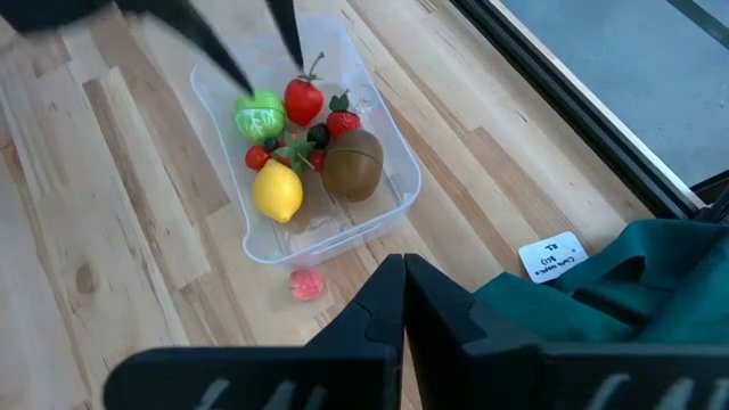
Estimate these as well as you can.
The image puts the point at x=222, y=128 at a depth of 39.9cm.
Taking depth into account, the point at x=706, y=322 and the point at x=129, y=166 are 55.3cm apart.
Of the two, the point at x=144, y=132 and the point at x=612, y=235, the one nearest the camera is the point at x=612, y=235.
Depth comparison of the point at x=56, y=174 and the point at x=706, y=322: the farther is the point at x=56, y=174.
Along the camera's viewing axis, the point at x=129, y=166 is 39.0cm out.
